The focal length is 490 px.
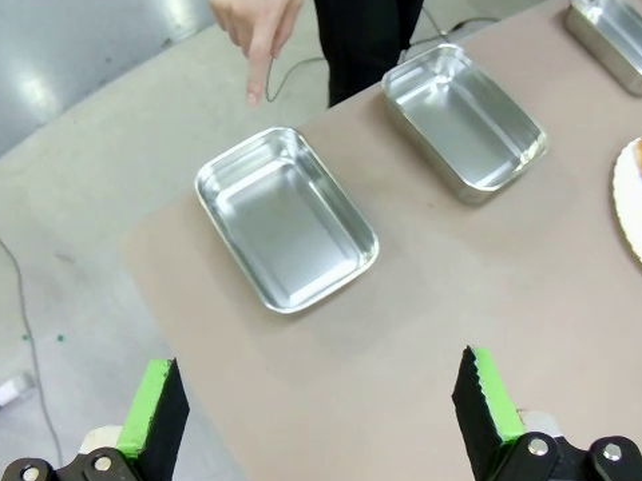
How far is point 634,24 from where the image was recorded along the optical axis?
0.615m

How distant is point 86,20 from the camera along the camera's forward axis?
1860mm

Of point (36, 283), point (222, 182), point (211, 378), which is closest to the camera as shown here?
point (211, 378)

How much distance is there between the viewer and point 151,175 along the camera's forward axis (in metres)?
1.577

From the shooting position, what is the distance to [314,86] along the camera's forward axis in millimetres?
1683

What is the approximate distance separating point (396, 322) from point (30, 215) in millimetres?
1546

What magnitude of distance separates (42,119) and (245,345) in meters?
1.691

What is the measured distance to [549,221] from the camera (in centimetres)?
53.2

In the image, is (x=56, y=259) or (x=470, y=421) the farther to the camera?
(x=56, y=259)

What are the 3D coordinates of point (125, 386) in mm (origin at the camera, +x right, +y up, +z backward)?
(-582, -442, -1326)

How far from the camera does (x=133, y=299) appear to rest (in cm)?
142.3

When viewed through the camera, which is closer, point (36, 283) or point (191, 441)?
point (191, 441)

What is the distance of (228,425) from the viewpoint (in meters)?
0.458

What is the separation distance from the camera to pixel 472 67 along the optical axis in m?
0.547

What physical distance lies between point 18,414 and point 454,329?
1426 millimetres

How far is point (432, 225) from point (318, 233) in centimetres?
12.7

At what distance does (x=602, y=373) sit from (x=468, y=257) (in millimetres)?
209

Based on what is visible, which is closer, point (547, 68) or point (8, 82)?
point (547, 68)

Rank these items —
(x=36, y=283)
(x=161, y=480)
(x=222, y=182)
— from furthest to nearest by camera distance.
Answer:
(x=36, y=283) > (x=222, y=182) > (x=161, y=480)

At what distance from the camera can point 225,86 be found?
169.5 cm

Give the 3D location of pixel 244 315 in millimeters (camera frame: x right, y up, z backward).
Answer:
(-80, -79, -497)

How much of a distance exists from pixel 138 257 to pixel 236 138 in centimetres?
116.1

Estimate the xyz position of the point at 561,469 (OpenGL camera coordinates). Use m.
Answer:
(0.053, -0.049, -0.088)
